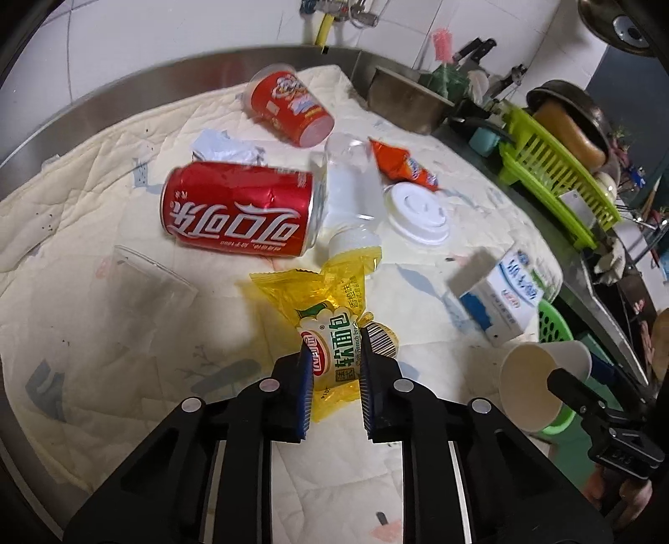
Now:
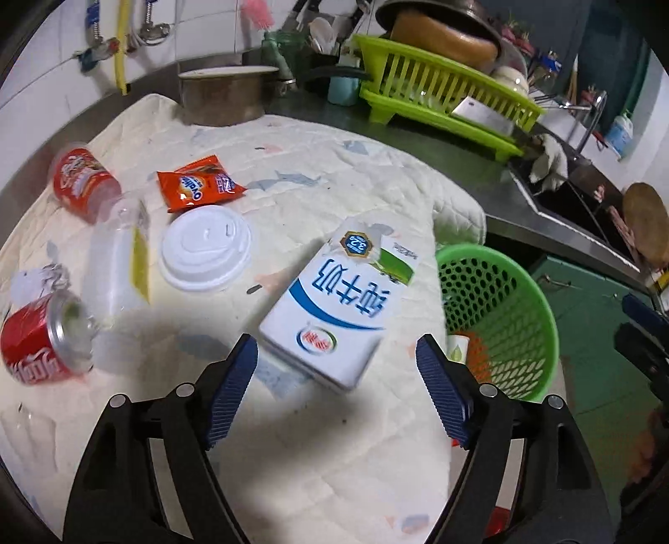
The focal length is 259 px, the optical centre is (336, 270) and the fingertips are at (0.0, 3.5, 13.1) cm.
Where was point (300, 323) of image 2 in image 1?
[504, 287]
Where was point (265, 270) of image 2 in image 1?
[454, 251]
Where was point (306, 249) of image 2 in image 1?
[476, 250]
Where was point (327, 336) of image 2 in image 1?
[515, 299]
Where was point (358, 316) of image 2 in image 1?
[525, 296]
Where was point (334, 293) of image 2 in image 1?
[515, 279]
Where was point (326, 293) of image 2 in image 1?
[512, 277]
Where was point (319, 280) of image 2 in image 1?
[509, 268]
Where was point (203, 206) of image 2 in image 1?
[417, 184]
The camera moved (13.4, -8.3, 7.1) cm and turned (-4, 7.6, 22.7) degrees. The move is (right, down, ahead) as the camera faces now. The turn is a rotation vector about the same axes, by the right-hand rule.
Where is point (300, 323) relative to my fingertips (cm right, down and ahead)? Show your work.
Same point in image 1: (504, 287)
Lens distortion: too large to triangulate
Depth ≈ 14.1 cm
Right of the camera = (x - centre x) × depth / focal length = (300 - 336) × 14.1 / 259 = -2.0 cm
Down from the camera = (y - centre y) × depth / focal length = (323 - 270) × 14.1 / 259 = 2.9 cm
From the fingertips = (right, down, depth) - fingertips = (-2.0, 2.9, 14.1) - (0.0, 3.5, 13.1) = (-2.0, -0.6, 1.0) cm
Would the fingertips close on that exact spot? maybe
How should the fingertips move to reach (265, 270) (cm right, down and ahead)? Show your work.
Same point in image 1: (454, 251)
Lens distortion: too large to triangulate
Depth ≈ 20.6 cm
Right of the camera ≈ -5.8 cm
Down from the camera ≈ 0.0 cm
From the fingertips = (right, down, depth) - fingertips = (-5.8, 0.0, 20.6) - (0.0, 3.5, 13.1) = (-5.8, -3.5, 7.5) cm
Would the fingertips close on that exact spot? no
